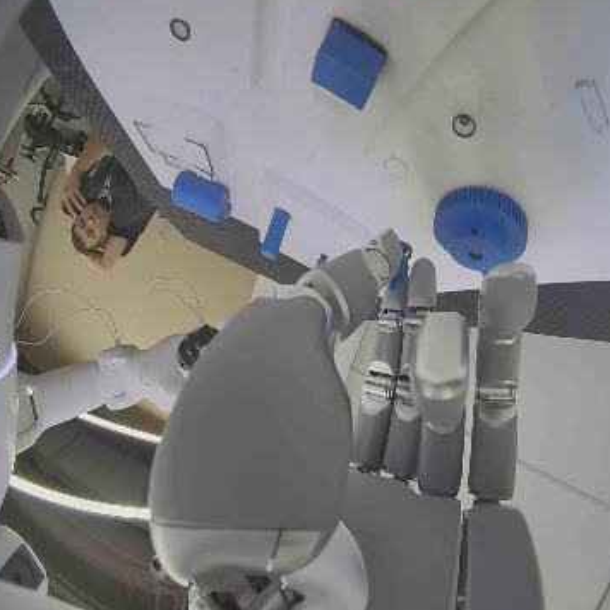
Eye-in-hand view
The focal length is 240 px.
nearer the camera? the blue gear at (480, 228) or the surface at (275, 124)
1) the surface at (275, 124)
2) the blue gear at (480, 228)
2) the blue gear at (480, 228)
